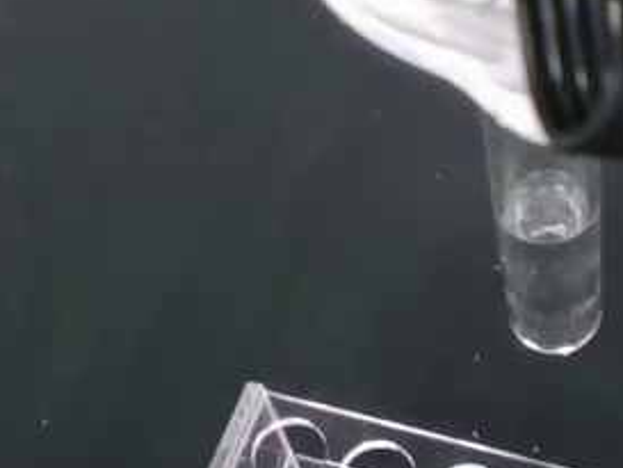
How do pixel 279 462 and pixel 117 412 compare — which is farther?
pixel 117 412

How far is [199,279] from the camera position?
1.549ft

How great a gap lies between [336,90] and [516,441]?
15.6cm

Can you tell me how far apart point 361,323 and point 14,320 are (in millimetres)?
119

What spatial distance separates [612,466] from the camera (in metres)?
0.41

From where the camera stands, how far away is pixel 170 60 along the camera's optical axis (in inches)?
20.99

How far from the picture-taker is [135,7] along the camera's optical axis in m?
0.55

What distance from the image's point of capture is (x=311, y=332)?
1.487ft

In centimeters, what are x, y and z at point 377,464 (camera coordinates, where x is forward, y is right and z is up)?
(38.2, 1.8, -6.4)

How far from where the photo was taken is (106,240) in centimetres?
48.8

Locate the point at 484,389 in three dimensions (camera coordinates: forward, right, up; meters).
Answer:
(0.431, 0.054, -0.048)

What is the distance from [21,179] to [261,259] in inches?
3.95

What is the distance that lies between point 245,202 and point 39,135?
0.289 ft

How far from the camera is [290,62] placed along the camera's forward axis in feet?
1.71

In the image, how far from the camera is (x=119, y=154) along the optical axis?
1.675 feet

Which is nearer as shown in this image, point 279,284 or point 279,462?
point 279,462

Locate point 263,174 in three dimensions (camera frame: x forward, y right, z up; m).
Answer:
(0.494, -0.017, 0.021)

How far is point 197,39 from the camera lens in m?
0.54

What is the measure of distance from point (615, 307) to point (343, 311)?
0.287ft

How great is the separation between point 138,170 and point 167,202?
20mm
